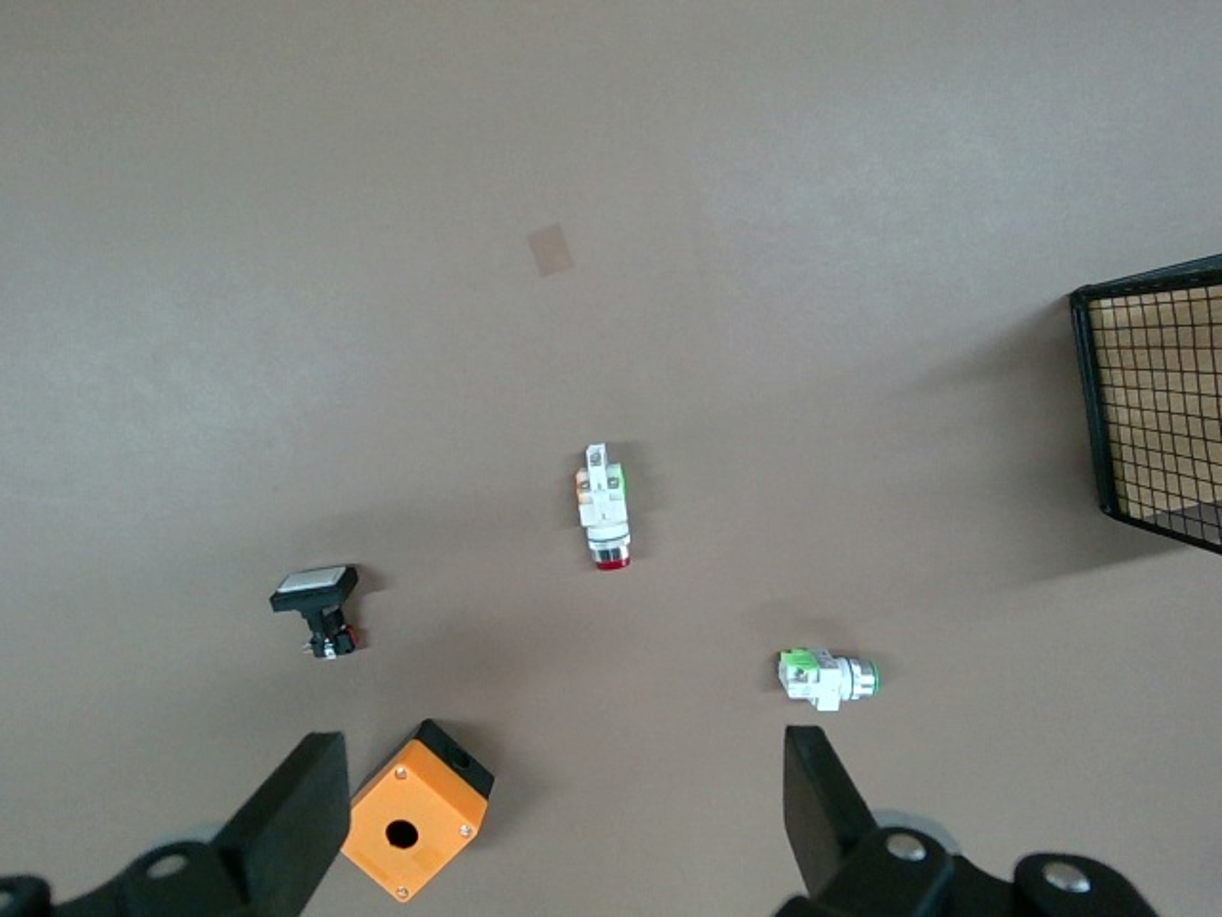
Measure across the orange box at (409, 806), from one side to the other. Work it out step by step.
True size ≈ 7.7 cm
Edges: (374, 774), (458, 851)
Apparent size = √((458 - 374)² + (851 - 774)²) = 114 px
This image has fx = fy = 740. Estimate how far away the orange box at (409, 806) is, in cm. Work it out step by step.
Distance = focal length × true size / apparent size = 740 × 7.7 / 114 = 50.0 cm
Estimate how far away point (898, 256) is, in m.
0.486
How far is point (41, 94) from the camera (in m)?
0.479
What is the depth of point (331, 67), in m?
0.473
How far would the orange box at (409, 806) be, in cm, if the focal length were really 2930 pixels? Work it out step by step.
Distance = focal length × true size / apparent size = 2930 × 7.7 / 114 = 197.9 cm
